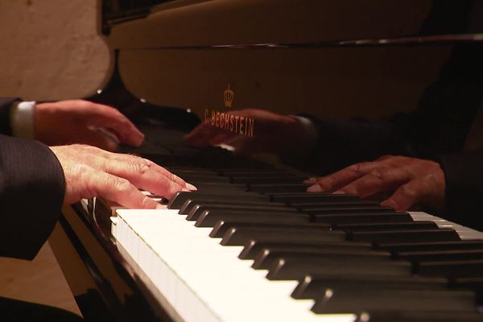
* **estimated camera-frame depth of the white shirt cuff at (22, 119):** 1288 mm.
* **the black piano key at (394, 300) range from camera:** 572 mm.
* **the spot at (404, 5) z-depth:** 715 mm.
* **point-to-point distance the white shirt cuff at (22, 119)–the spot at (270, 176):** 535 mm.
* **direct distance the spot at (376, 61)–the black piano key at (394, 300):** 231 mm.
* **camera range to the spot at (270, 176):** 861 mm.
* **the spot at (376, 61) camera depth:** 741 mm.
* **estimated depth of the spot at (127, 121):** 1160 mm.
